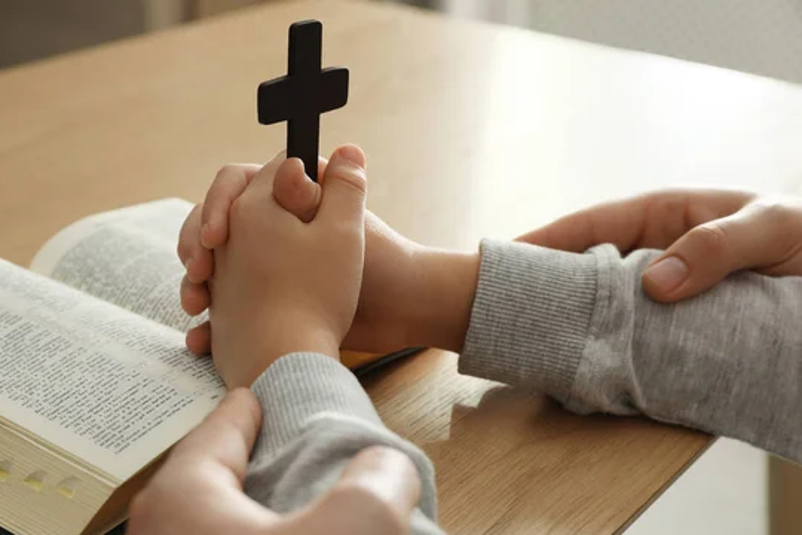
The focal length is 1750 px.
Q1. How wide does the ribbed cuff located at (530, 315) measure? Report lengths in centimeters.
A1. Somewhere near 7.1 centimeters.

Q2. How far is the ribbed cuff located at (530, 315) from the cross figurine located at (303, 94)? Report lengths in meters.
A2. Around 0.165 meters.

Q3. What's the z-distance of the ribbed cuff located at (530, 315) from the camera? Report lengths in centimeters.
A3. It's roughly 90.3 centimeters from the lens.

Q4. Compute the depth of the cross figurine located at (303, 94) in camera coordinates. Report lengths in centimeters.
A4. I'd say 85.8 centimeters.

